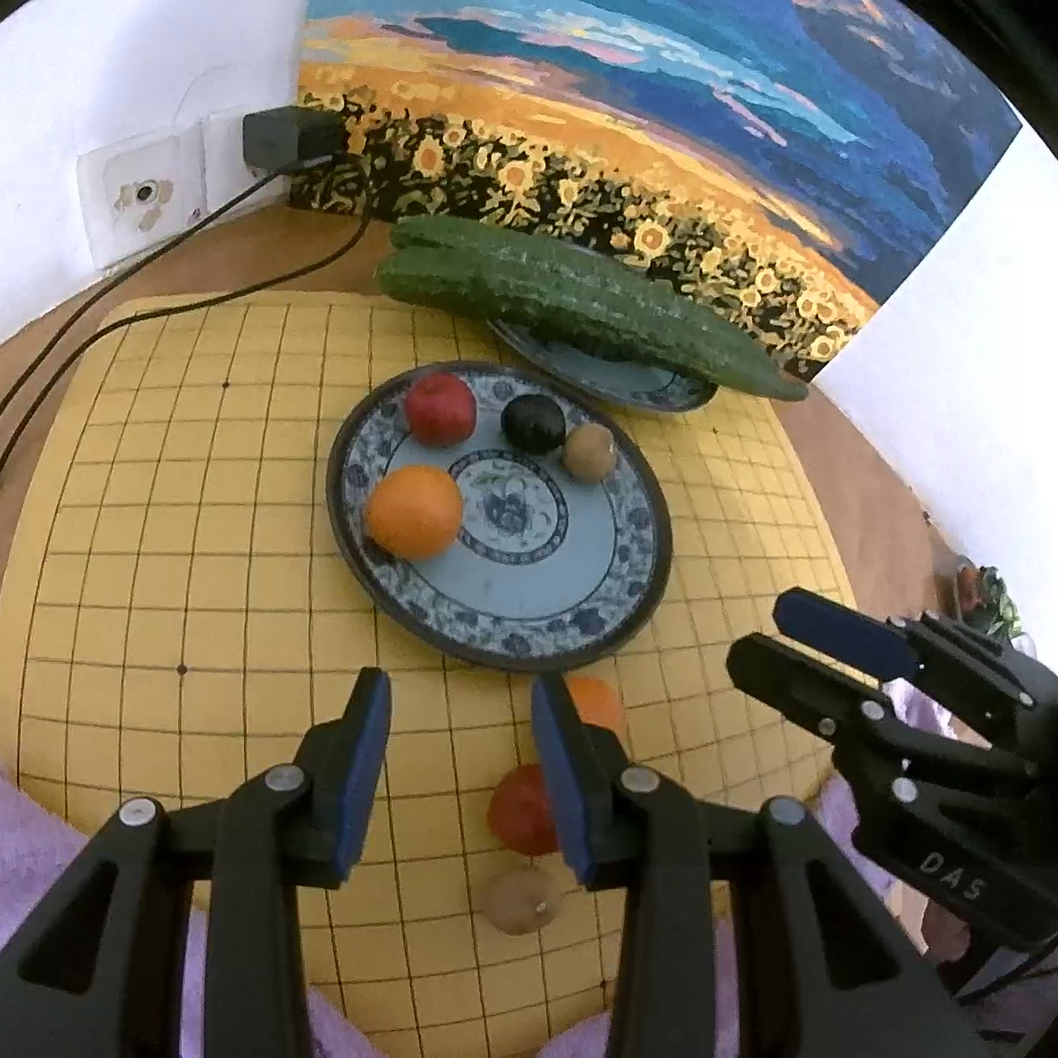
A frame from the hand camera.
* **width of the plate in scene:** 15 cm
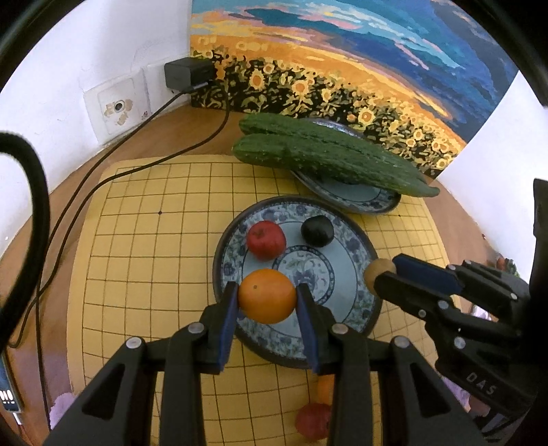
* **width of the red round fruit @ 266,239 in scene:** 3 cm
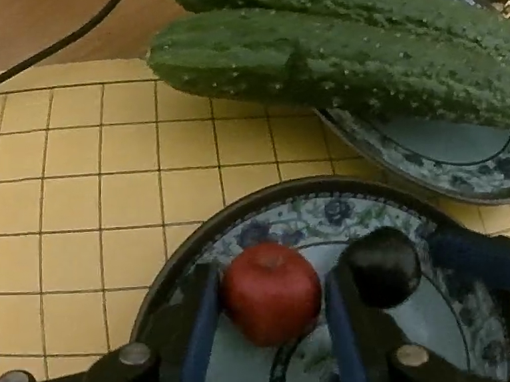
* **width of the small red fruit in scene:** 3 cm
